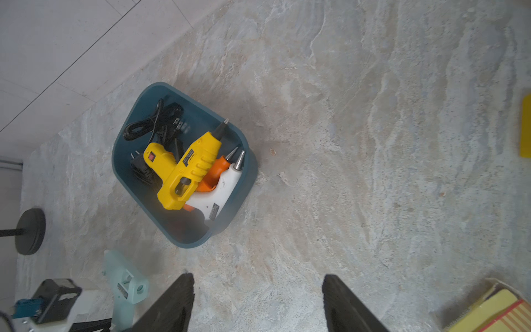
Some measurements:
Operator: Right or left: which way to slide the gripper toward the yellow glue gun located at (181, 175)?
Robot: left
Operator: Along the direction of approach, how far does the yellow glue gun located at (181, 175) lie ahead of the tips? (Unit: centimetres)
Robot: 15.2
